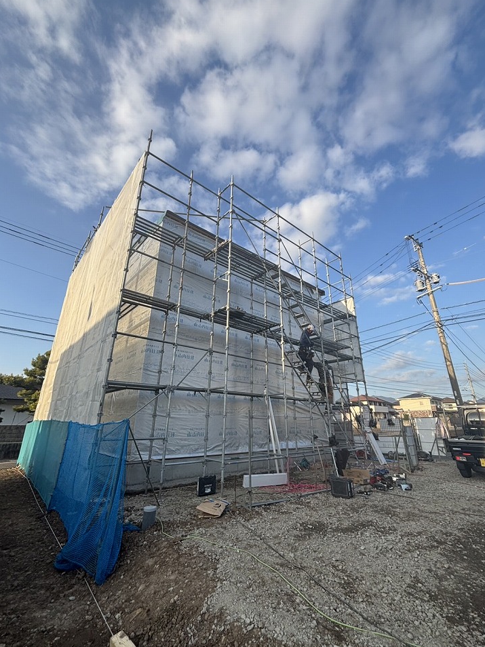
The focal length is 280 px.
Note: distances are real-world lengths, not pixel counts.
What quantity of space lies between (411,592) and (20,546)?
6006 mm

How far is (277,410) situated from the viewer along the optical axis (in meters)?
11.7

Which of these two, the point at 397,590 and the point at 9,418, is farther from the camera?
the point at 9,418

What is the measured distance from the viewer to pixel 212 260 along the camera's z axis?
1158 centimetres

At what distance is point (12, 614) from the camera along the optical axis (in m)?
3.18

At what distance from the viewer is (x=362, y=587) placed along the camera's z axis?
3250mm

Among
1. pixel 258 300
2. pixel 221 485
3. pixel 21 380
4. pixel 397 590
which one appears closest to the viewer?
pixel 397 590

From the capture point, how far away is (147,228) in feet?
30.9

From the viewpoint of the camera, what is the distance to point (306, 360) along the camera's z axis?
11069 millimetres

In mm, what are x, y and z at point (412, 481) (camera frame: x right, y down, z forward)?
(5080, 4697, 8383)

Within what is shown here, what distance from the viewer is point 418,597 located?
3.06 m

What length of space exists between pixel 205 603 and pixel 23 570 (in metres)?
3.00

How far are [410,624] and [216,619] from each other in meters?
1.83

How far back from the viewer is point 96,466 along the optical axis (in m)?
4.61

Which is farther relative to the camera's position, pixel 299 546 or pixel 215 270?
pixel 215 270

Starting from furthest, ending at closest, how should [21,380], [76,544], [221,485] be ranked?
[21,380] → [221,485] → [76,544]

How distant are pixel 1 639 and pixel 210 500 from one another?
13.9ft

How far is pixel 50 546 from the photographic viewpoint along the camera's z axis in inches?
196

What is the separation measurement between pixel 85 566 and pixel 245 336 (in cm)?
841

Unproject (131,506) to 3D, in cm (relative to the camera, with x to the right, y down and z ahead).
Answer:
(-249, 410, 648)

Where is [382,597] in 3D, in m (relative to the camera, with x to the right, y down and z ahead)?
(1.51, 2.94, 3.06)

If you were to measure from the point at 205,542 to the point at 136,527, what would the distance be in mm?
1536

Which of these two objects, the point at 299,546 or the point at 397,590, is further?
the point at 299,546
